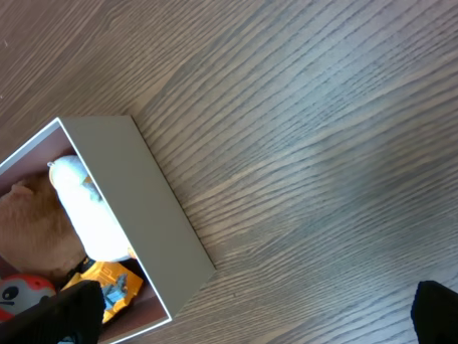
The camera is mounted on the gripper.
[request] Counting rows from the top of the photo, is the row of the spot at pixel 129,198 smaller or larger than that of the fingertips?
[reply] Smaller
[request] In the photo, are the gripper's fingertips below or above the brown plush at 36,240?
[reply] Below
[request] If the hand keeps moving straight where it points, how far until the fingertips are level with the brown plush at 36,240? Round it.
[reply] 19 cm
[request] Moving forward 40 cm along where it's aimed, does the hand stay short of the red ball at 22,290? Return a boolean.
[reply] False
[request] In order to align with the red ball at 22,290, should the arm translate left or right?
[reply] Left
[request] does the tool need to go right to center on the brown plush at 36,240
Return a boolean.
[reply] False
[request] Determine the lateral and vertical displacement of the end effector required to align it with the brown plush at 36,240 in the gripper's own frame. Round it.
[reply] 22 cm left, 12 cm down
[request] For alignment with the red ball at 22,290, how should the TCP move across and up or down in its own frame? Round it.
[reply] 23 cm left, 16 cm down
